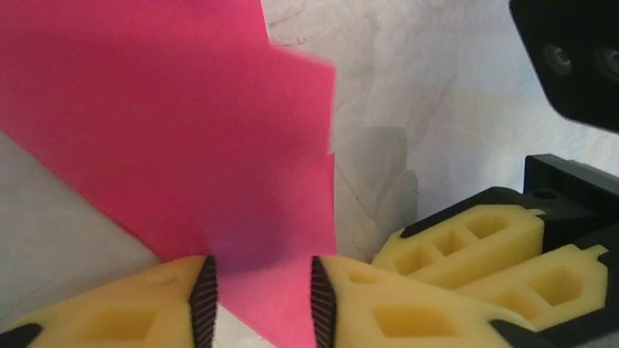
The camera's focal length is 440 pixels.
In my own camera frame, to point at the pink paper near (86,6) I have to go up.
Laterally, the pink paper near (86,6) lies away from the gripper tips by 0.030 m left.
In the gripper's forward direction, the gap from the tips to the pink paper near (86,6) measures 0.006 m.
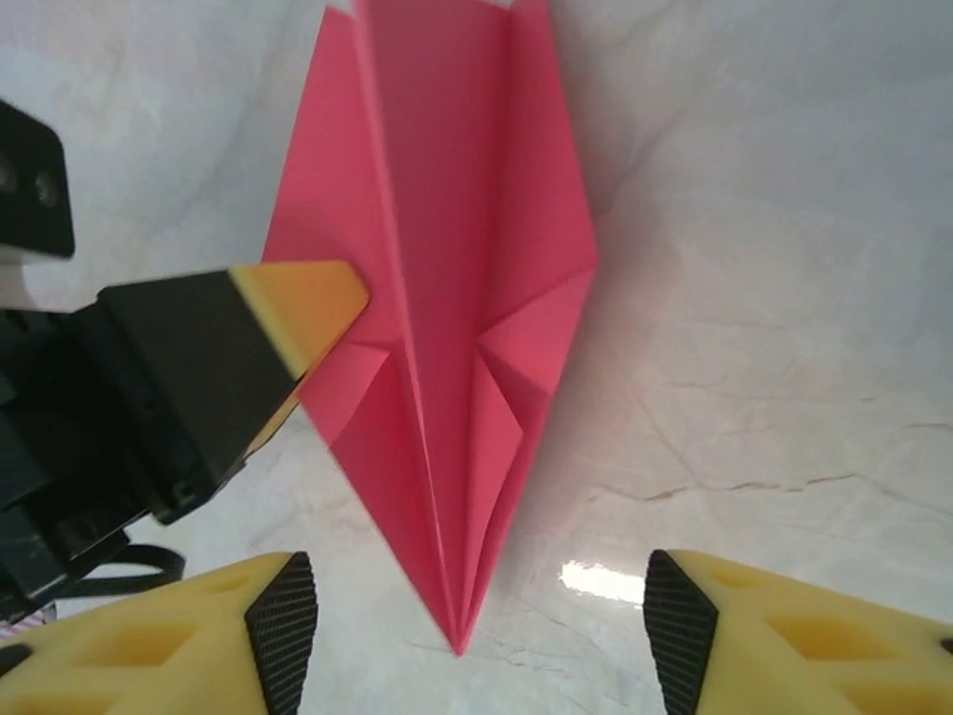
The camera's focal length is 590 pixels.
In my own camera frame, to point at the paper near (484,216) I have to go up.
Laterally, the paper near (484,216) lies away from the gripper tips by 0.002 m right.
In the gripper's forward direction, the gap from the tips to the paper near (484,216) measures 0.096 m.
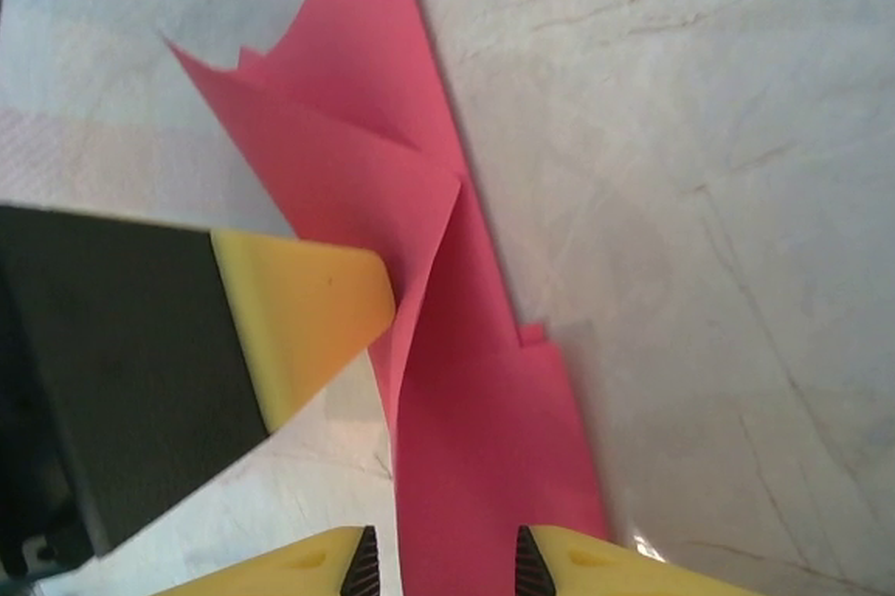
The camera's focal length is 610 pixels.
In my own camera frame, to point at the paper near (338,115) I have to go up.
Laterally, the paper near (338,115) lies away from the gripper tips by 0.025 m left.
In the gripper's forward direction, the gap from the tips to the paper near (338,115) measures 0.084 m.
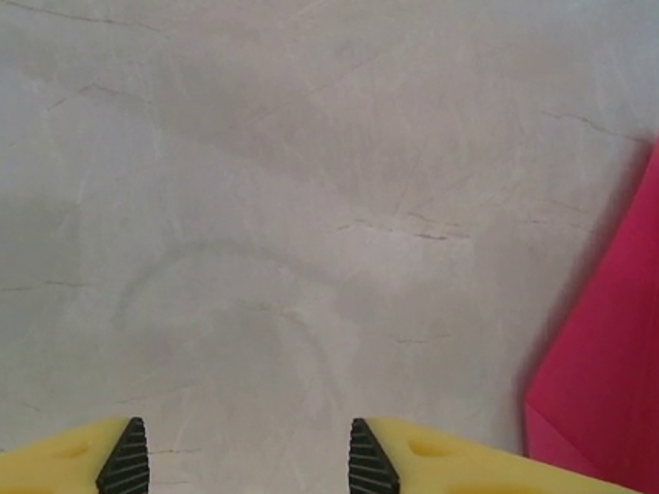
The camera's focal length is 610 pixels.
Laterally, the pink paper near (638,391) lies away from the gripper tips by 0.119 m right.
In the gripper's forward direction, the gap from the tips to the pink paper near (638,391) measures 0.072 m.
